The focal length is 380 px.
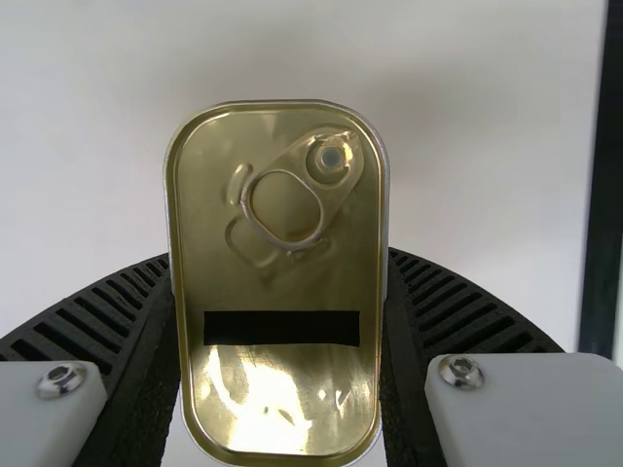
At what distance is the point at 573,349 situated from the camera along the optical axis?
0.191m

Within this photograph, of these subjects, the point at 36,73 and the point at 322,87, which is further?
the point at 36,73

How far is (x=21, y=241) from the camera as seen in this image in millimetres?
230

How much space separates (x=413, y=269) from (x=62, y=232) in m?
0.214

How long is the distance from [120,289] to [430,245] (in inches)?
5.87

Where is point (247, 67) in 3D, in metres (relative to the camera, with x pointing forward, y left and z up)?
(0.202, 0.034, 0.088)

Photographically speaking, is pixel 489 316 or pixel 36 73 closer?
pixel 489 316

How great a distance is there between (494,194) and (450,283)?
4.52 inches

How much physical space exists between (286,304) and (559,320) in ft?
0.542

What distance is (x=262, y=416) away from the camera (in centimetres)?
9.6

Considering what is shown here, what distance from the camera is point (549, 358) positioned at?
0.064 metres

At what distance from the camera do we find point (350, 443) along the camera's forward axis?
9.5 centimetres

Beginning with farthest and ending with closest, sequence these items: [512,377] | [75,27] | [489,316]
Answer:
1. [75,27]
2. [489,316]
3. [512,377]

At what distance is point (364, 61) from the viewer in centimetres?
19.3

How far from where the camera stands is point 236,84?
0.203m

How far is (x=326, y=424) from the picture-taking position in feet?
0.312

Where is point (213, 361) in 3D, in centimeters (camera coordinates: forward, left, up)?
(9.5, 2.5, -3.2)

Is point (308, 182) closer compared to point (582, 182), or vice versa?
point (308, 182)

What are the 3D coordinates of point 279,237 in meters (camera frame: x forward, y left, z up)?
(0.091, 0.008, -0.001)

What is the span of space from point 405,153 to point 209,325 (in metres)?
0.139

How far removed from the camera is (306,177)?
90 millimetres

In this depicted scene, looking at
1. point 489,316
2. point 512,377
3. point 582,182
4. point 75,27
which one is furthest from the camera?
point 75,27

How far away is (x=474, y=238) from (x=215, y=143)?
149 mm
